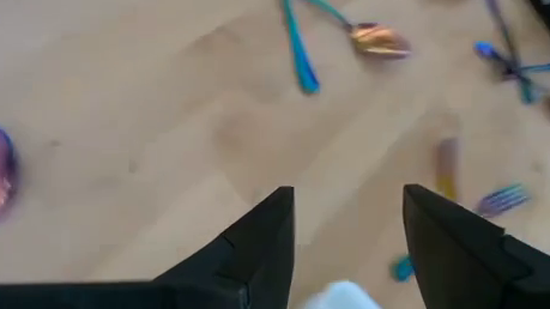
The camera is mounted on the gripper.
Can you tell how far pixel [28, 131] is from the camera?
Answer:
The depth is 263 mm.
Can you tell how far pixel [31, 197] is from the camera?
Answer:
The depth is 257 mm.
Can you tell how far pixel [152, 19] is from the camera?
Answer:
The depth is 311 mm.
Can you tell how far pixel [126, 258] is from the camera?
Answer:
The depth is 270 mm.
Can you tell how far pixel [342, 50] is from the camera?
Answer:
The depth is 379 mm.
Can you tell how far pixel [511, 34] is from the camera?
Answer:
The depth is 501 mm.
